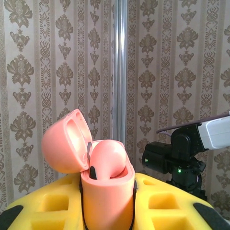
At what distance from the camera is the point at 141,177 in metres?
0.083

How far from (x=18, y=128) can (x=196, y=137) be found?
15.89 inches

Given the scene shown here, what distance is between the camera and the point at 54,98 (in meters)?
0.524

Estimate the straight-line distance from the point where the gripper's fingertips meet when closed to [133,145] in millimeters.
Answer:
714

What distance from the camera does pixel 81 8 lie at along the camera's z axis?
1.919ft

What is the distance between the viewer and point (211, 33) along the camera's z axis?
0.610 meters

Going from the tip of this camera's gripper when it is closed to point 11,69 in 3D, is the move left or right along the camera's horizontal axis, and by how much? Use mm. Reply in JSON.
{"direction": "left", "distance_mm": 233}

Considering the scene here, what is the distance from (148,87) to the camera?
0.737 metres

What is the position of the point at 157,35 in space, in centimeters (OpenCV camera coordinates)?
(15.6, -29.5, 69.9)

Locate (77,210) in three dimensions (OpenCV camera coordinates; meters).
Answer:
(-0.013, 0.032, 0.062)

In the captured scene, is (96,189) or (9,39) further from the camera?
(9,39)

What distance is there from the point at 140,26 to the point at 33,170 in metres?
0.634

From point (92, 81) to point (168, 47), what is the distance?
29.9 cm

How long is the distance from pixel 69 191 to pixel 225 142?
1.231 feet

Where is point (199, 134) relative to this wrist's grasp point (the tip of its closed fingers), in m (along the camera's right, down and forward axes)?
(0.175, 0.006, 0.296)

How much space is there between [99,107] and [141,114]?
17.6 centimetres

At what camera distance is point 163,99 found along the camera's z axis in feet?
2.327

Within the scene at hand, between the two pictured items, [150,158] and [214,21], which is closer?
[150,158]

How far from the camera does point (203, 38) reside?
0.622 metres

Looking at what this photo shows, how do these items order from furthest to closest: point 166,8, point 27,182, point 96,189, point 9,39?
point 166,8
point 27,182
point 9,39
point 96,189

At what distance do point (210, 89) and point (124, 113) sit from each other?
0.328 metres

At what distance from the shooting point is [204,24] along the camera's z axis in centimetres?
61.6

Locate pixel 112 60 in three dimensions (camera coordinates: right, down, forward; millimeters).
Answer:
(-10, -224, 763)

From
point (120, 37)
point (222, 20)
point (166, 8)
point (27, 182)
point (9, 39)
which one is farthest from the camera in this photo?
point (120, 37)

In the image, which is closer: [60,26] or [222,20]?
[60,26]

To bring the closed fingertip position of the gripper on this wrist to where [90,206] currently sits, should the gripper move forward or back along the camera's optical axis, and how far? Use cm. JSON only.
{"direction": "back", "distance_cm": 2.6}

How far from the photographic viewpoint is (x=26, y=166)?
0.463 meters
